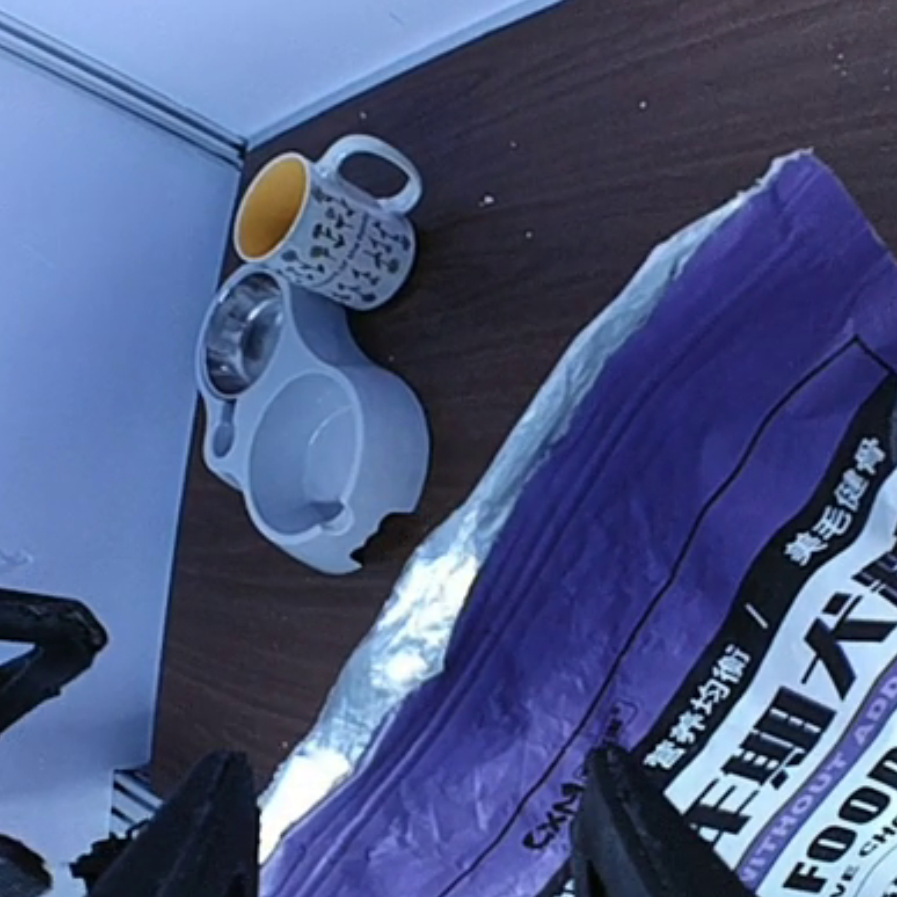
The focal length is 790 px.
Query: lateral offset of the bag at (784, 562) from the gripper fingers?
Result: right 8.1 centimeters
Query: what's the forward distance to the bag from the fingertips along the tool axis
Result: around 6.1 centimeters
